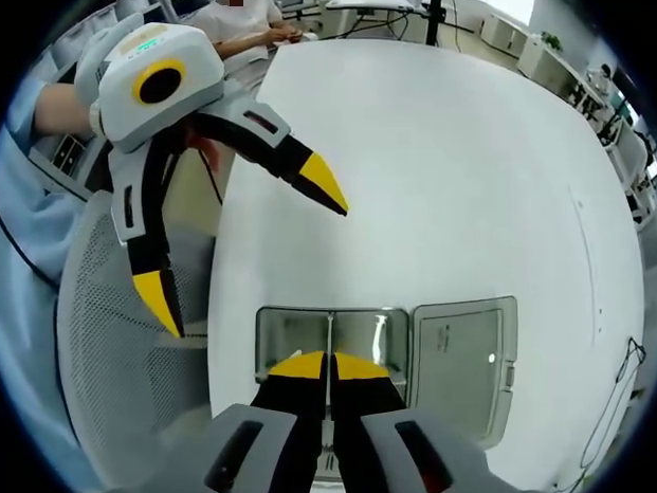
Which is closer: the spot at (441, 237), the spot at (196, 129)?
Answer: spot at (196, 129)
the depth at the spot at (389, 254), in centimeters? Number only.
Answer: 21.2
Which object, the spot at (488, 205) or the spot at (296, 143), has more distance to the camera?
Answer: spot at (488, 205)
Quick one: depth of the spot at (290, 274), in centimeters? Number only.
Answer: 21.6
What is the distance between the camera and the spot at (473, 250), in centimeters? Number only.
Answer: 20.4
